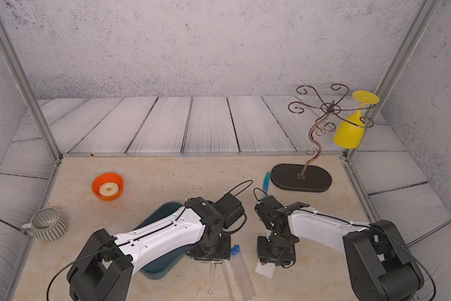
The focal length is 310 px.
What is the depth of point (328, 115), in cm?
92.9
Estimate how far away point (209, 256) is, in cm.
74.4
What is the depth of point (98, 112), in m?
1.130
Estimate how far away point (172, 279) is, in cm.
90.8
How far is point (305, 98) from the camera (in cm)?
108.8
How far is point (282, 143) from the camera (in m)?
1.240
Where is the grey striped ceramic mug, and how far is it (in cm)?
(47, 224), 102.1 cm
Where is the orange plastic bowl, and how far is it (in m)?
(107, 187), 1.086 m
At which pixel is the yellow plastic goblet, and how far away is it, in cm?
(343, 133), 96.0 cm
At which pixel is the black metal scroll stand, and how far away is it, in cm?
(293, 177), 113.9 cm
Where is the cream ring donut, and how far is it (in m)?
(109, 188), 1.083 m
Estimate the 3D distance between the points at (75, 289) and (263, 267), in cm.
58.8
